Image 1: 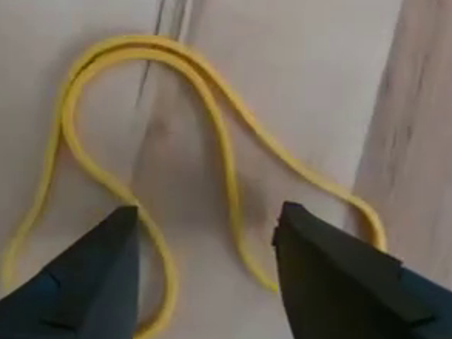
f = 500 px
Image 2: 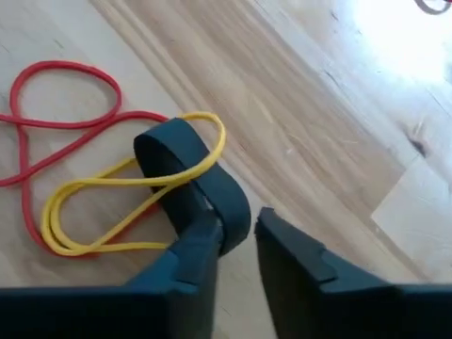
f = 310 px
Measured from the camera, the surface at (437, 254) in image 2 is fifteen centimetres away.
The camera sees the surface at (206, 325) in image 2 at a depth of seven centimetres.
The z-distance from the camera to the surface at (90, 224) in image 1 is eleven centimetres.
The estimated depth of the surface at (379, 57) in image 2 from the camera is sixteen centimetres.
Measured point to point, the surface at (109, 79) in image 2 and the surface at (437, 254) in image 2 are seventeen centimetres apart.
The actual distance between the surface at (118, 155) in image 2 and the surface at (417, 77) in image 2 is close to sixteen centimetres.
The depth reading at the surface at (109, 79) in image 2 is thirteen centimetres.
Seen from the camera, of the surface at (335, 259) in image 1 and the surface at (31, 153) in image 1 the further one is the surface at (31, 153) in image 1.
